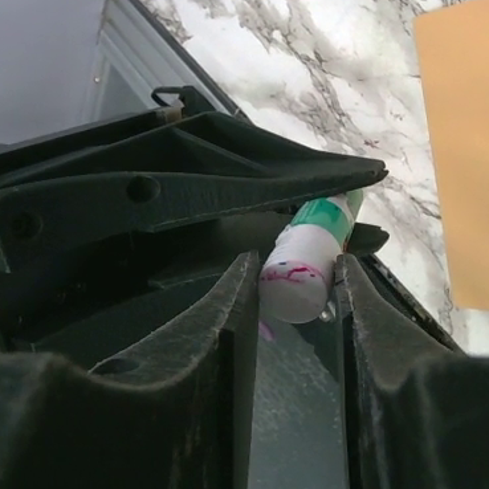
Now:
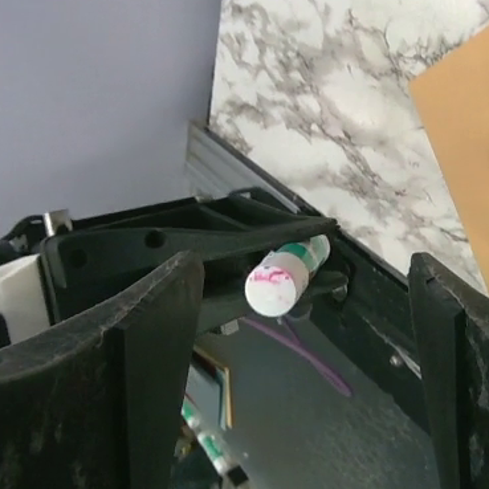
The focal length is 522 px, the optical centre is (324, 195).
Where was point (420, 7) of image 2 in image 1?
out of view
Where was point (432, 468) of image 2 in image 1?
[342, 421]
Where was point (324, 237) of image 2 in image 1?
moved
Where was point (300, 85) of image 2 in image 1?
out of view
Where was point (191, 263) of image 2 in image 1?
on the gripper
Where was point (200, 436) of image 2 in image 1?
hidden
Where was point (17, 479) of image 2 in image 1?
on the gripper
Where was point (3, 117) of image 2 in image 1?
out of view
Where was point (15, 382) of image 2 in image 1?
on the gripper
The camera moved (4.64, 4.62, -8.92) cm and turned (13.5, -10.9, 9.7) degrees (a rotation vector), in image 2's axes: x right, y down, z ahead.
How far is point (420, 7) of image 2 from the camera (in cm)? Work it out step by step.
In image 1: out of view, so can't triangulate
Estimated depth ≈ 44.8 cm
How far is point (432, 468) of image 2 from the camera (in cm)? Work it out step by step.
In image 1: (342, 421)
Lens distortion: small
With the camera's turn undone = (342, 421) rotated by (-13.5, 10.9, -9.7) degrees = (511, 581)
Parallax in y = 581 - 468 = 113 px
Pixels from centre = 581 - 195 = 386 px
Depth = (focal length * move down - pixels from centre * move ahead) / parallax = (522 * 4.62 - 386 * (-8.92)) / 113 = (2411.64 - (-3443.12)) / 113 = 5854.76 / 113 = 51.8 cm
